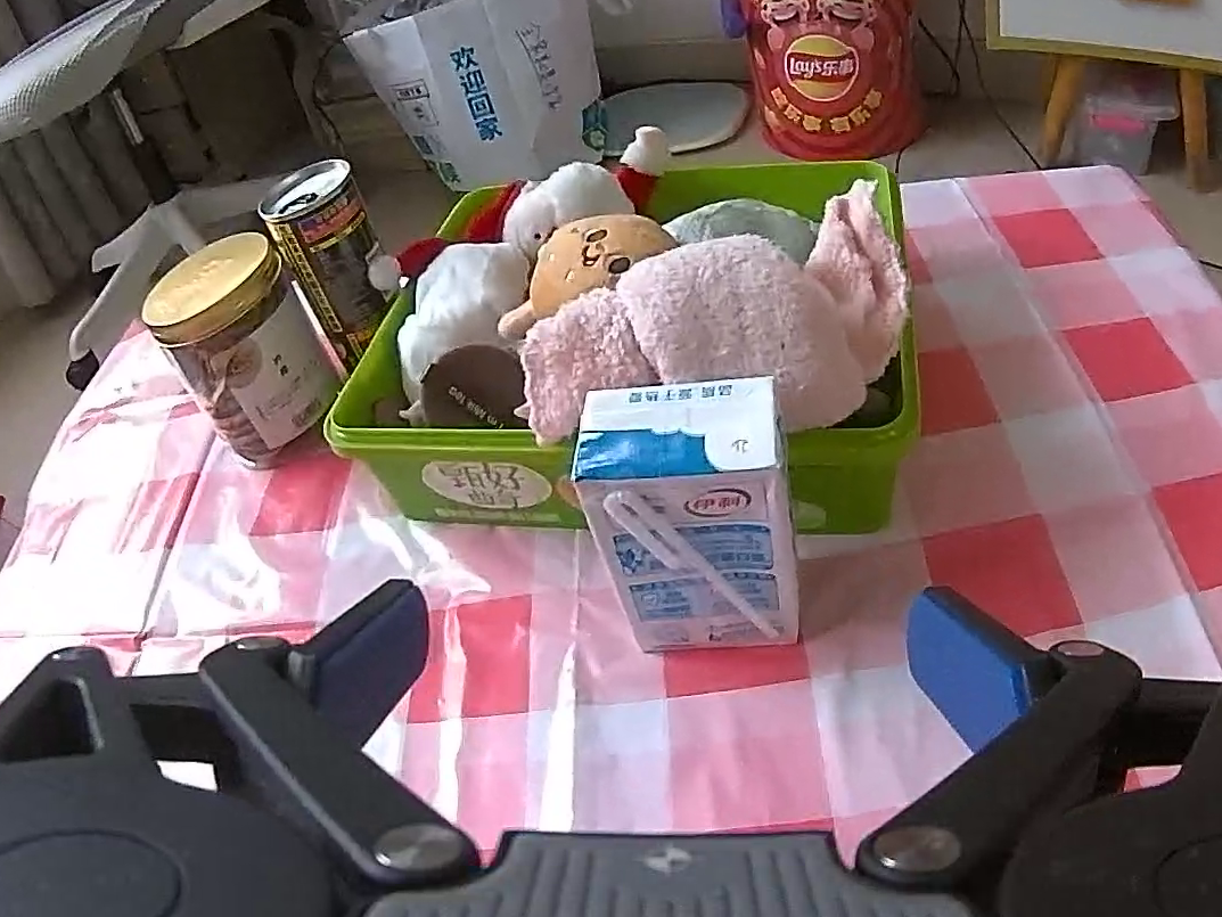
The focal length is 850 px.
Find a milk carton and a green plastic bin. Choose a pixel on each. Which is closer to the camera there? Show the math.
Milk carton: at (688, 514), depth ≈ 25.7 cm
Green plastic bin: at (842, 484), depth ≈ 31.4 cm
Depths: 25.7 < 31.4
Closer: milk carton
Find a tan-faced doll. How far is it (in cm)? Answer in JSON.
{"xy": [595, 255], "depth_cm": 32.7}
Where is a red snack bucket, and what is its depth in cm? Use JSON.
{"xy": [823, 31], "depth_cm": 100.8}
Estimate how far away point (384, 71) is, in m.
1.10
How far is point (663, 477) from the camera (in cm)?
24.6
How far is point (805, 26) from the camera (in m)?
1.01
